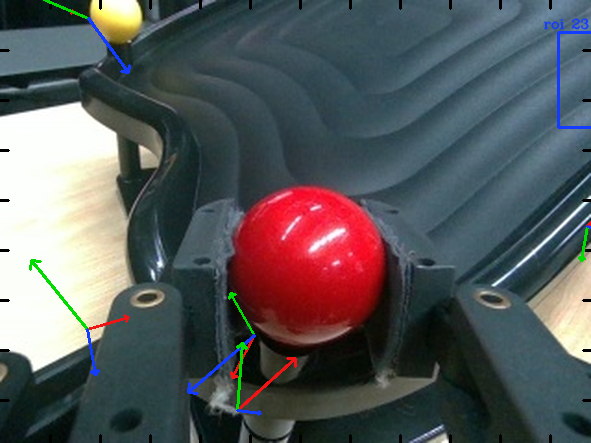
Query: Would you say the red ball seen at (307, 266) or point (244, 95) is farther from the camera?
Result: Point (244, 95).
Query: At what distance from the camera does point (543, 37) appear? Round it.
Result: Approx. 21 cm.
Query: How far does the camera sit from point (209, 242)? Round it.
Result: Approx. 8 cm.
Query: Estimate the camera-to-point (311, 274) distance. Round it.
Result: Approx. 8 cm.
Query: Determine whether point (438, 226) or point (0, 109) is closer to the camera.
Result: Point (438, 226).
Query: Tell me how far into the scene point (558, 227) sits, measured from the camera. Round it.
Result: Approx. 14 cm.
